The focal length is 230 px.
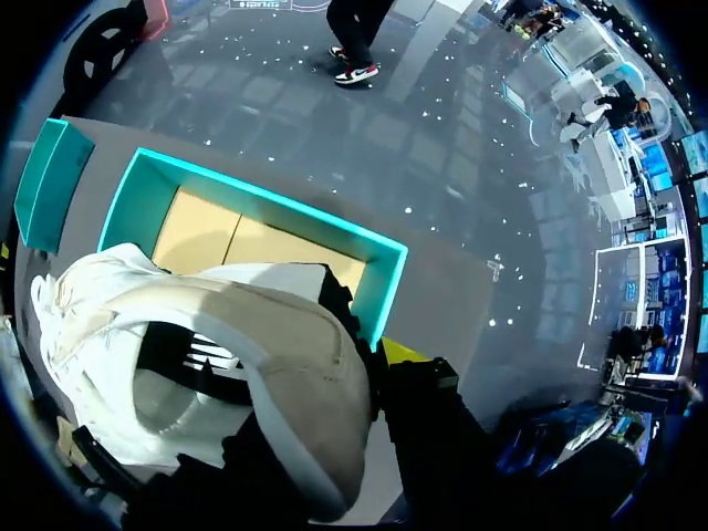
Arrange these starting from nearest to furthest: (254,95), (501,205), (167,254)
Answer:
(167,254), (254,95), (501,205)

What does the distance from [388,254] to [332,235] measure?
0.226 feet

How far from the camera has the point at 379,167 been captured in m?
0.41

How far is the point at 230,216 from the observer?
327 mm

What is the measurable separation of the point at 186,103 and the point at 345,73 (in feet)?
1.19

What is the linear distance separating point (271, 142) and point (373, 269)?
0.28 m

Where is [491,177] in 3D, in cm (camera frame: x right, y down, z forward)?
(31.6, -18.5, 47.5)

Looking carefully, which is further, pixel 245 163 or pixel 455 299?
pixel 455 299

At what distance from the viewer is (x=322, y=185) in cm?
37.7

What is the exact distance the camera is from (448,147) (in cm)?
45.0

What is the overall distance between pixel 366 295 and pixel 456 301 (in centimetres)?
20.8

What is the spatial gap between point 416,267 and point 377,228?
0.312 ft

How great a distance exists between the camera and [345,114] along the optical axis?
401 millimetres

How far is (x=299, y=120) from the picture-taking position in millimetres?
379

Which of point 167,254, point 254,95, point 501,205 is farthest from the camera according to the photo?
point 501,205

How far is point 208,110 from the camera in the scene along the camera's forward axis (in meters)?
0.34

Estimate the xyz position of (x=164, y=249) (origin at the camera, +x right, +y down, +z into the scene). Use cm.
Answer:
(-32.7, -0.9, 29.4)

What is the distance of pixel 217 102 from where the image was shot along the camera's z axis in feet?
1.12

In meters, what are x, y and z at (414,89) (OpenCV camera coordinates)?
(0.132, -0.399, 0.450)

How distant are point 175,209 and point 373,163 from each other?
1.192 ft

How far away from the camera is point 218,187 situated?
0.759ft

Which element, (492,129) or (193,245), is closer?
(193,245)

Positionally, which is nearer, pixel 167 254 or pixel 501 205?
pixel 167 254
